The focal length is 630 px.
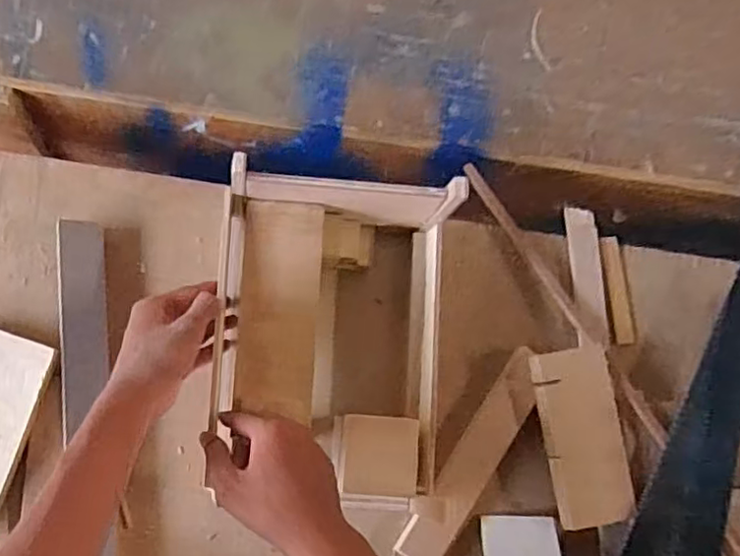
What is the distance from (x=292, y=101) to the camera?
67.2 cm

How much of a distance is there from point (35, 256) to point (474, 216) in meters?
0.451

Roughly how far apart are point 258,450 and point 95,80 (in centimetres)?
42.4

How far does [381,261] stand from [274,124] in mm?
179

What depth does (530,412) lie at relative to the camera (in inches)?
25.24

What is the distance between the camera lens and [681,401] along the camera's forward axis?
667mm

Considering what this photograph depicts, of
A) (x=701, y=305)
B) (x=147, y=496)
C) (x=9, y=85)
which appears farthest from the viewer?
(x=701, y=305)

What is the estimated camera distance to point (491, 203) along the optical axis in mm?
695

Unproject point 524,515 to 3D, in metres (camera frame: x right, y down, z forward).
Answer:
(0.148, 0.235, 0.625)

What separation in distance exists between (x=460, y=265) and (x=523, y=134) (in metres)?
0.149

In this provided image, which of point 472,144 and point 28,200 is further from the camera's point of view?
point 472,144

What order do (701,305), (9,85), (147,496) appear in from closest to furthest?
1. (147,496)
2. (9,85)
3. (701,305)

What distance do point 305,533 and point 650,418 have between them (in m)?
0.403

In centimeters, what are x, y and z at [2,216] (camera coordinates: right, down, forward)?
(-36.5, -6.1, 59.3)

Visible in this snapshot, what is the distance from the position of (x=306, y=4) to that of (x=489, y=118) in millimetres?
221

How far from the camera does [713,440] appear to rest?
0.649 m

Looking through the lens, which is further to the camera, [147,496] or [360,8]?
[360,8]

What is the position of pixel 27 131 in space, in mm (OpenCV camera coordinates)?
(-392, -165, 698)

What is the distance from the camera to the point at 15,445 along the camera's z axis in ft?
1.684

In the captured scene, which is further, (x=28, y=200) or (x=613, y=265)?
(x=613, y=265)

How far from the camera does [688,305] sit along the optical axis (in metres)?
0.716

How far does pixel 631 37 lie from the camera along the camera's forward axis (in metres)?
0.762

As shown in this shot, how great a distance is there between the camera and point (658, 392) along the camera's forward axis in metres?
0.673
